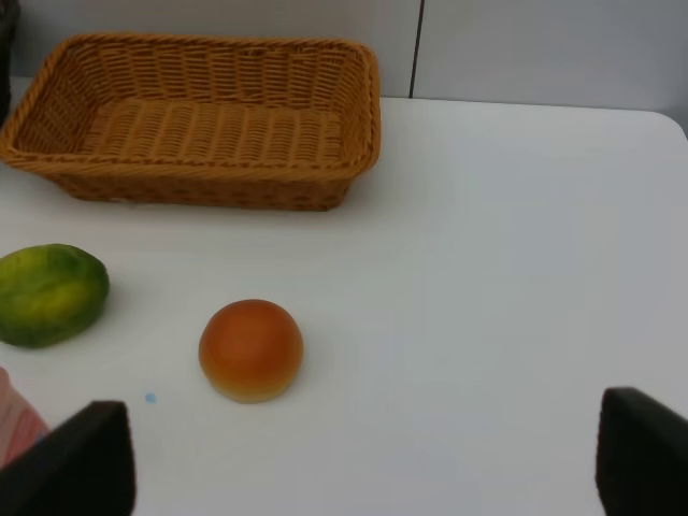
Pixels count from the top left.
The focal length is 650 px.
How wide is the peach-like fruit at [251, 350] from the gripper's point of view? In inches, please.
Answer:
It's about 2.5 inches across.
